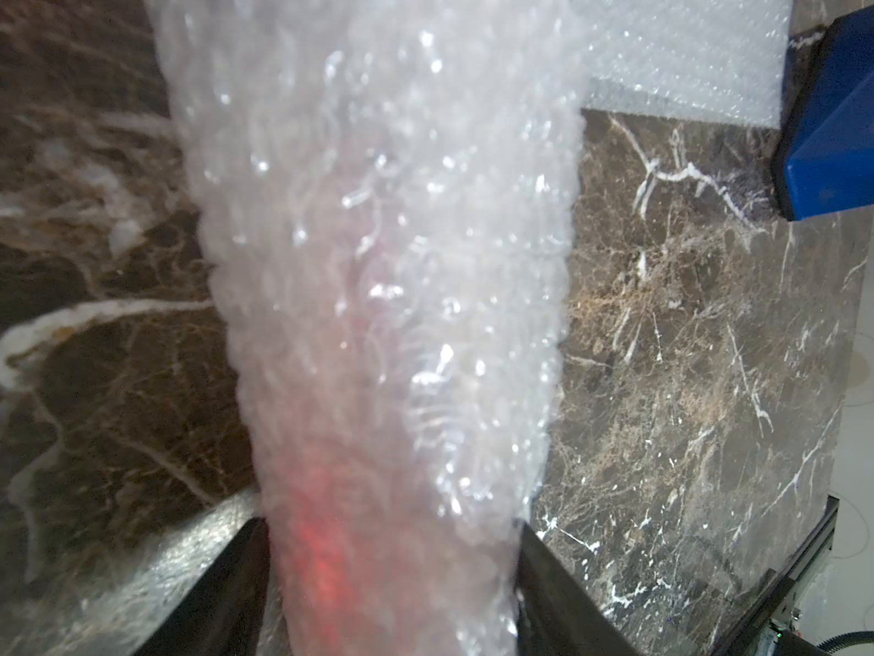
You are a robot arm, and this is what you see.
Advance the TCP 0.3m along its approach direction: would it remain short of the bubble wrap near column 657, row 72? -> No
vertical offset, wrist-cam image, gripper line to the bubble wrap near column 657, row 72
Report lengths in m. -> Up 0.112m
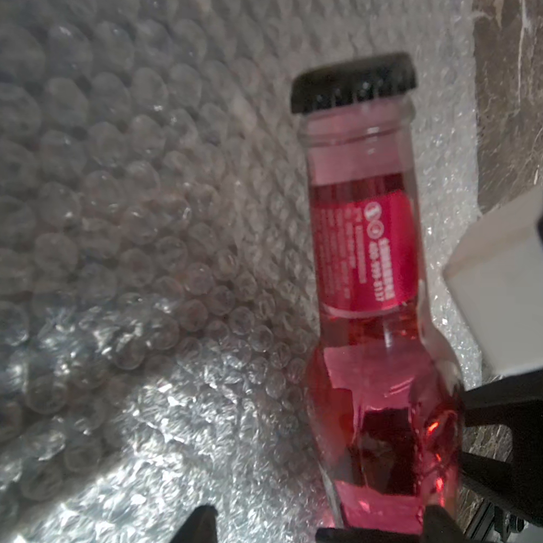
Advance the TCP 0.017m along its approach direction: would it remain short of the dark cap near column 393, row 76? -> Yes
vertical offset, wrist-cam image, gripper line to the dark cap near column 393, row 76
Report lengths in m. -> Up 0.095m
